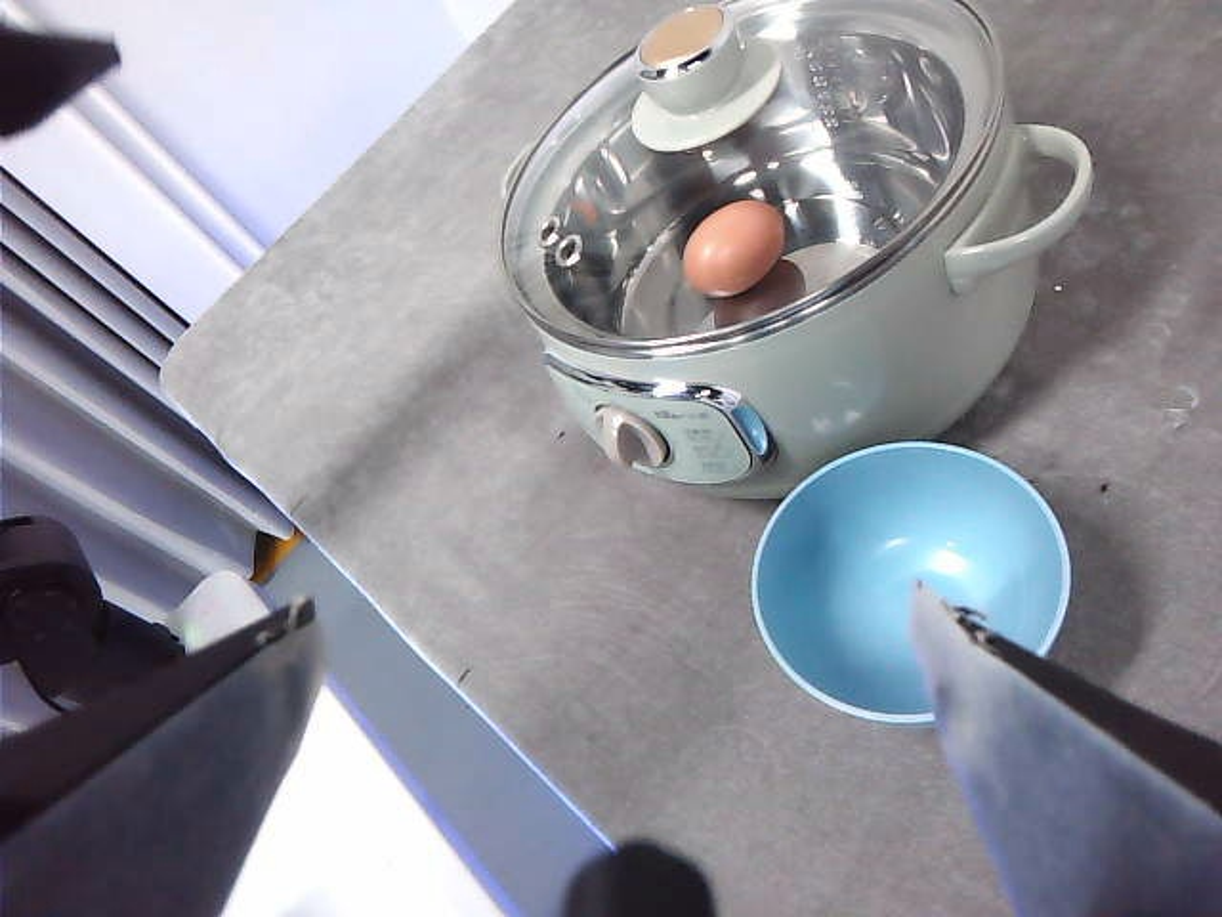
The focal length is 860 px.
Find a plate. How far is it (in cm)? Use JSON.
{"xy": [909, 574], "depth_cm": 38.4}
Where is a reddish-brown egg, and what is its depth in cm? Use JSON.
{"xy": [736, 247], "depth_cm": 44.2}
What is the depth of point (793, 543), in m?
0.384
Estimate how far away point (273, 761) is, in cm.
11.3
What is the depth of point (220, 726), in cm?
10.0
